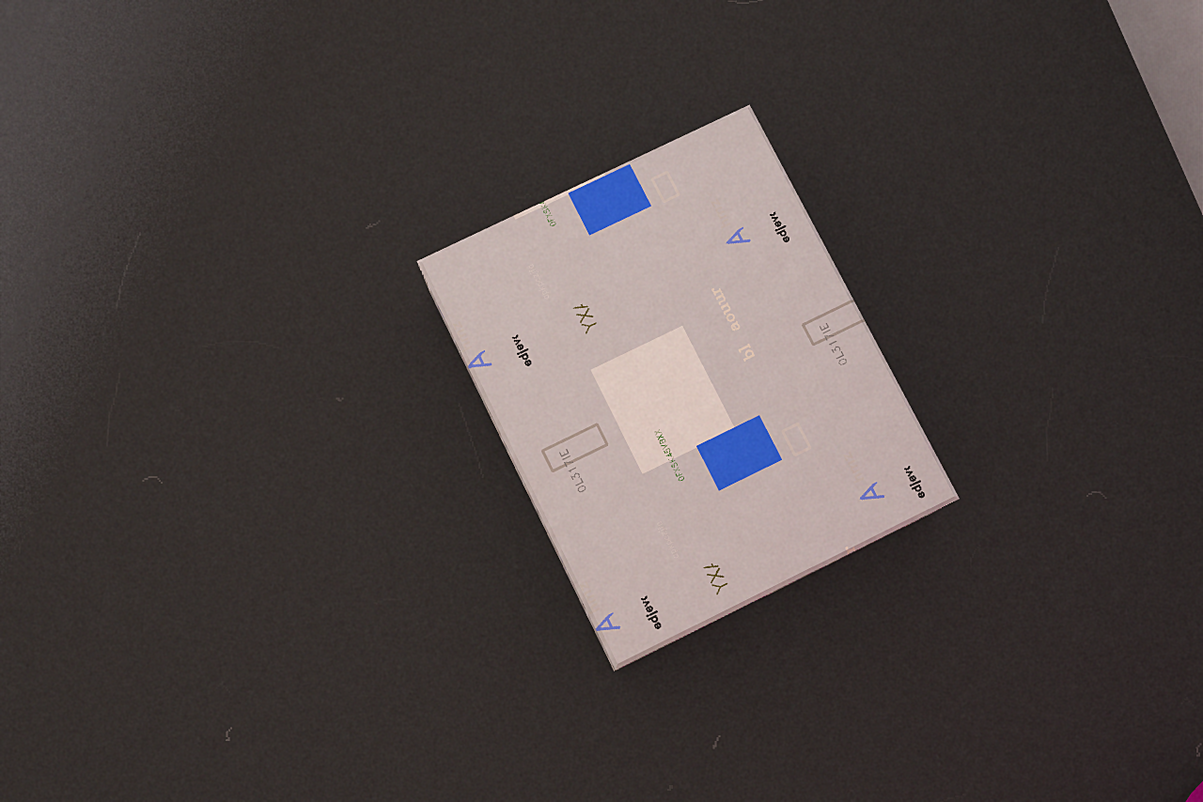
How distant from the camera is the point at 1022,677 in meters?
0.321

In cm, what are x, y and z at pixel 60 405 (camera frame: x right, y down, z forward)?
(-11.1, 0.1, 33.1)

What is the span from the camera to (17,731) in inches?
12.57

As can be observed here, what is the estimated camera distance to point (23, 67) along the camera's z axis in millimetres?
344

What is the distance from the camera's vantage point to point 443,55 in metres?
0.344

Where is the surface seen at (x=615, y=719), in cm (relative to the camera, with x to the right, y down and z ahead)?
(0.3, 6.3, 32.0)

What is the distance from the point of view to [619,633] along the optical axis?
0.295m

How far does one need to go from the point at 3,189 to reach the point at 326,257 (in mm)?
70

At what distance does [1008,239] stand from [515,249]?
10.6 centimetres

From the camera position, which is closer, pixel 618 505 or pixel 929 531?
pixel 618 505

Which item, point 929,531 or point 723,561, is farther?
point 929,531

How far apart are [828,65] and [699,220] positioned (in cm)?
5.9

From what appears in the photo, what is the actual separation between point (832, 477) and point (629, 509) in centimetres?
3.8

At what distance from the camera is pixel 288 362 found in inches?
13.09

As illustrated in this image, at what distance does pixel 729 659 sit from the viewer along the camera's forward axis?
12.68 inches

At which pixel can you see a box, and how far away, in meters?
(684,386), 0.303 meters

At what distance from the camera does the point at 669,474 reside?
30.0cm

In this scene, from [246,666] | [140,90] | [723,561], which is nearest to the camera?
[723,561]
